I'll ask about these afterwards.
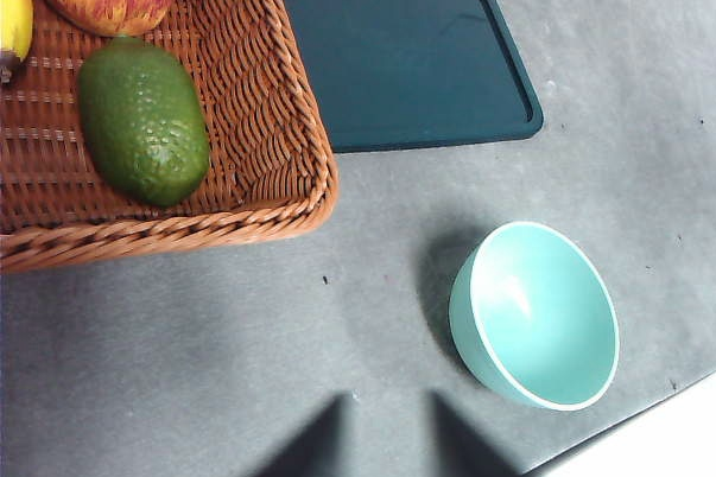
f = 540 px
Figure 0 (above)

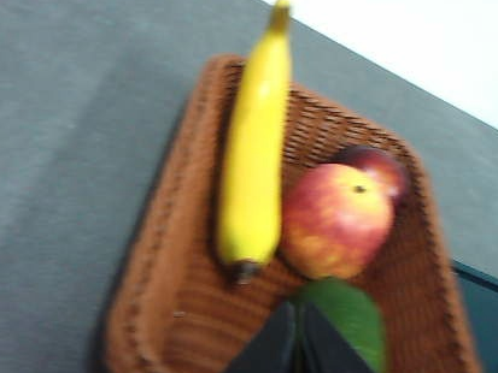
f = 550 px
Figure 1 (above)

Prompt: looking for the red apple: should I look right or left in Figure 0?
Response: left

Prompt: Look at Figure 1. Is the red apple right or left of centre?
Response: right

